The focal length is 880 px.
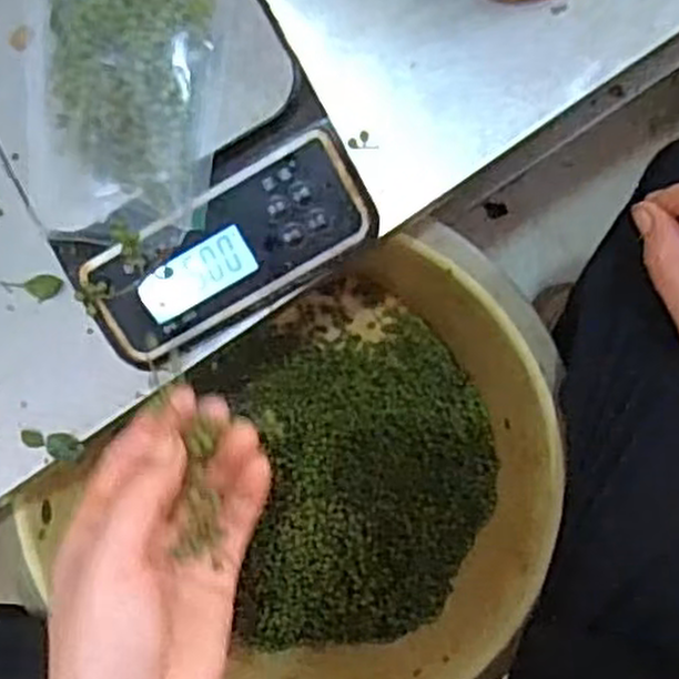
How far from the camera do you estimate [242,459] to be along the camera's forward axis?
39.1cm

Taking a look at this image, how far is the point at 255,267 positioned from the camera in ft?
1.476

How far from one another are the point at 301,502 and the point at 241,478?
0.256 metres

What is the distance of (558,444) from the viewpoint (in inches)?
21.39

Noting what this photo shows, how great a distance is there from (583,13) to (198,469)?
29.8cm

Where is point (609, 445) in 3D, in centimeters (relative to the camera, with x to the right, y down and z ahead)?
(14.1, 5.6, 46.6)

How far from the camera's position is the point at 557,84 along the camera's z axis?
45.8cm

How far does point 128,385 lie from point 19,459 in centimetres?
7.5

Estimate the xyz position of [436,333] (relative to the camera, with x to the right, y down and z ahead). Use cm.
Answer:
(7.3, -0.4, 67.4)

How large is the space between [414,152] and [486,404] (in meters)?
0.238

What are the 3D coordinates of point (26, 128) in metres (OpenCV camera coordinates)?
(-0.151, -0.101, 0.421)

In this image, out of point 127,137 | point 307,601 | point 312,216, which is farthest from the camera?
point 307,601

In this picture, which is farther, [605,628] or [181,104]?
[605,628]

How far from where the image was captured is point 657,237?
39.8 cm

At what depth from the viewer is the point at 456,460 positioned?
2.133ft

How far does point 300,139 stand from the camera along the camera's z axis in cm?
43.5

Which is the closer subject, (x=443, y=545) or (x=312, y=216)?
(x=312, y=216)

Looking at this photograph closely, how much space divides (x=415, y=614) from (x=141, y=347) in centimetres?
31.1

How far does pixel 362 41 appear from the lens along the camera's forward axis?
18.74 inches

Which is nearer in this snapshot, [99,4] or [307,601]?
[99,4]

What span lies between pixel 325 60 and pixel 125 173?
0.132 metres

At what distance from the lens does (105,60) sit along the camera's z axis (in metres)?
0.400

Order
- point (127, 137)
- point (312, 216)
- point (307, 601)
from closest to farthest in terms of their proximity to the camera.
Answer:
point (127, 137) → point (312, 216) → point (307, 601)
